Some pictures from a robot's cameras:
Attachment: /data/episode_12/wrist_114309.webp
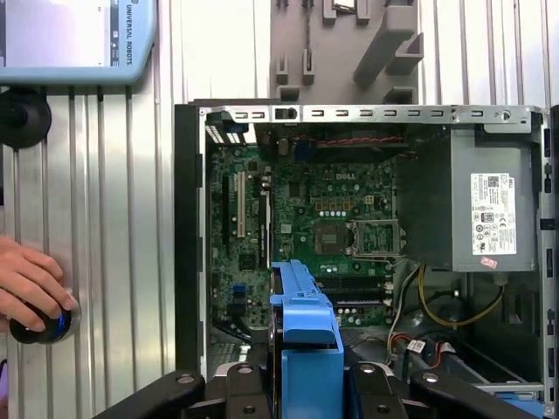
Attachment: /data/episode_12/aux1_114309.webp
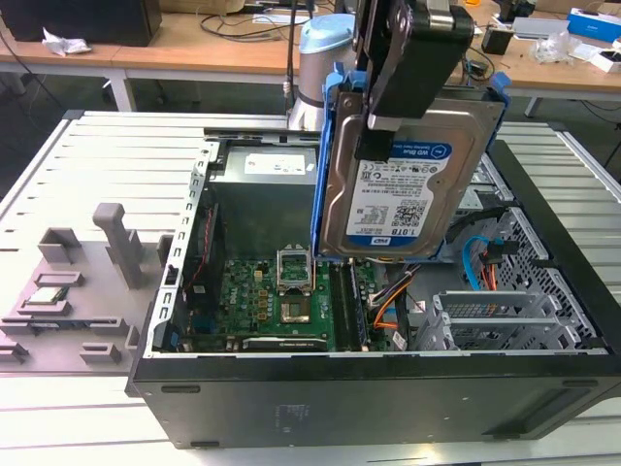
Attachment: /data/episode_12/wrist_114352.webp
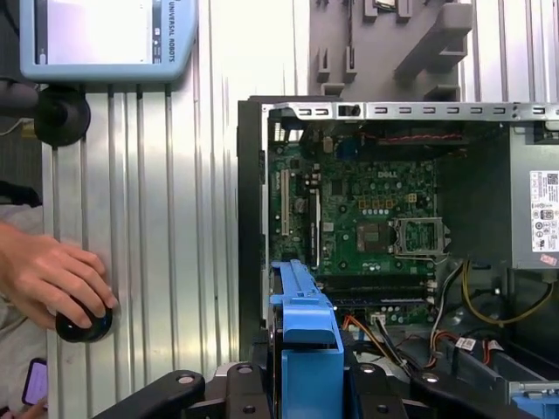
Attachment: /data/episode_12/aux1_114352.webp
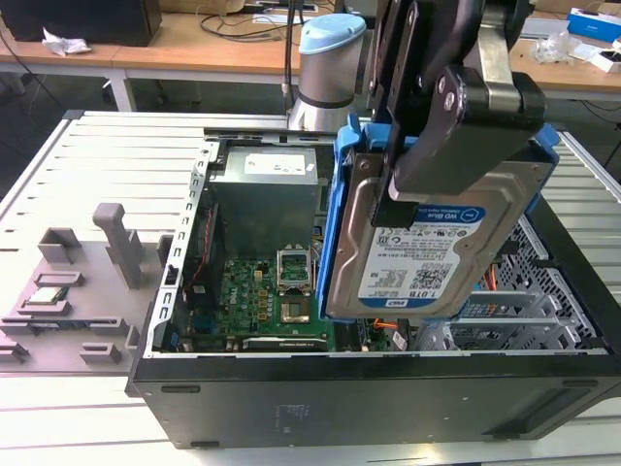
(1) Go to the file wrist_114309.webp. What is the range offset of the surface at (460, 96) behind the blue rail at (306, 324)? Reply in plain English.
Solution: How much farther the surface at (460, 96) is than the blue rail at (306, 324) from the camera: 36.8 centimetres.
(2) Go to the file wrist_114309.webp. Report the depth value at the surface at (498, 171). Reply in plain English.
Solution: The camera's distance to the surface at (498, 171) comes out to 32.7 centimetres.
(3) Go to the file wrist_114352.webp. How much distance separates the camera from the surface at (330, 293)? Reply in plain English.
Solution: The z-distance from the camera to the surface at (330, 293) is 45.4 centimetres.
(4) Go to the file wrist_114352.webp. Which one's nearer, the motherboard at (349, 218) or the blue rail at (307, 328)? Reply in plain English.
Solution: Weighing the motherboard at (349, 218) against the blue rail at (307, 328) for camera distance, the nearer is the blue rail.
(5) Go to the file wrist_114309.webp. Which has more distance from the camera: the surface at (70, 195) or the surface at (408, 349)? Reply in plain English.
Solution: For the surface at (408, 349) versus the surface at (70, 195), the deeper object is the surface at (70, 195).
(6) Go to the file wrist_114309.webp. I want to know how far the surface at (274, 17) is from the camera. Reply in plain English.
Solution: Looking through the camera, the surface at (274, 17) is about 48.3 centimetres away.
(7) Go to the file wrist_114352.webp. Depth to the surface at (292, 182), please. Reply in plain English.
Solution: In camera coordinates, the surface at (292, 182) has a depth of 45.9 centimetres.
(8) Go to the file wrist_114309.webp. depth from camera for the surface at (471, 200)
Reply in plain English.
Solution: Looking through the camera, the surface at (471, 200) is about 32.6 centimetres away.
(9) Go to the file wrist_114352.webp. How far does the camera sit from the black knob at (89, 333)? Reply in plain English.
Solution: The black knob at (89, 333) sits 42.6 centimetres from the camera.
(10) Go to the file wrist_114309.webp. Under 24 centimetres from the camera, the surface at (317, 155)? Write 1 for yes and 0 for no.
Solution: 0
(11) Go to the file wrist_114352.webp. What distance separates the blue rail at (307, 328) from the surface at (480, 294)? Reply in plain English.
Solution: The vector from the blue rail at (307, 328) to the surface at (480, 294) has a length of 44.9 centimetres.
